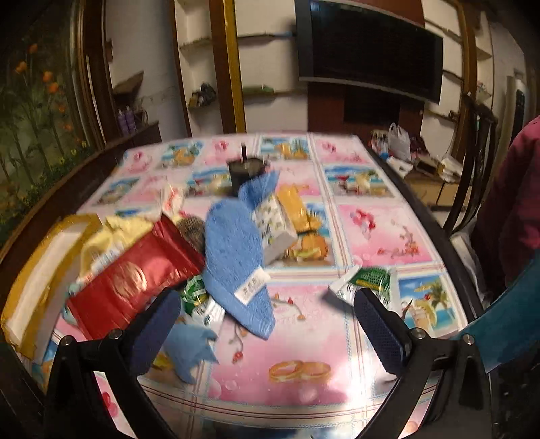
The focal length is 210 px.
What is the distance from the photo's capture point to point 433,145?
139.5 centimetres

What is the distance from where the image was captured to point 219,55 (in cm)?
104.1

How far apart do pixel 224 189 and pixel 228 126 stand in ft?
4.16

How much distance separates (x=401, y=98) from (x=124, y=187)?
190.6 centimetres

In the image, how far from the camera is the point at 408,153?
4.333ft

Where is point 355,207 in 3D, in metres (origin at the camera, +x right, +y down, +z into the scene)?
(0.143, -0.035, 0.314)

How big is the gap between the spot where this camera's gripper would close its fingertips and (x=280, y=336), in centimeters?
7.9

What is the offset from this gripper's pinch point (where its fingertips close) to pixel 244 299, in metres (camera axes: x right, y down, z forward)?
(-0.023, 0.030, 0.060)

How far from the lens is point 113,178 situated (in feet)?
1.62

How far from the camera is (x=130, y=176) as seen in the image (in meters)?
0.48

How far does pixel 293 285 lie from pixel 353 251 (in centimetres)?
9.1

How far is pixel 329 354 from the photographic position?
0.16 meters

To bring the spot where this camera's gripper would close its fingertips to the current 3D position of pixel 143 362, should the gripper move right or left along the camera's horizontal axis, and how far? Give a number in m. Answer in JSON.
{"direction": "left", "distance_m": 0.050}

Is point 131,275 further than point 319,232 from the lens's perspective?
No

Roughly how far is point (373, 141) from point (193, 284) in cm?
174.1

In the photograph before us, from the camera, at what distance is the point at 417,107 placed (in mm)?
1207

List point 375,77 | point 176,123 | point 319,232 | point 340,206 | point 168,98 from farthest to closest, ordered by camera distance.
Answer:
point 176,123, point 168,98, point 375,77, point 340,206, point 319,232

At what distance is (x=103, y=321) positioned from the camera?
14.1 centimetres

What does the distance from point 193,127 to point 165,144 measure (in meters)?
0.98

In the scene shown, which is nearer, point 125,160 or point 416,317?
point 416,317

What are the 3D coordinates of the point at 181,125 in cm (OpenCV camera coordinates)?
(-72.6, -87.6, 149.2)

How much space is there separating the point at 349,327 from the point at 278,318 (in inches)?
2.81

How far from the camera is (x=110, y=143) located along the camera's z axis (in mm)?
1142

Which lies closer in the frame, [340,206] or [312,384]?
[312,384]

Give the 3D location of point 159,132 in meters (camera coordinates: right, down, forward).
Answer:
(-0.953, -0.851, 1.509)

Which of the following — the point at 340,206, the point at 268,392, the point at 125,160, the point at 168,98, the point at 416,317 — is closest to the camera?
the point at 268,392

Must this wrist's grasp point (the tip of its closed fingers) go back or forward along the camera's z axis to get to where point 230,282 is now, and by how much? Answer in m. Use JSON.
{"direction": "forward", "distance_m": 0.061}
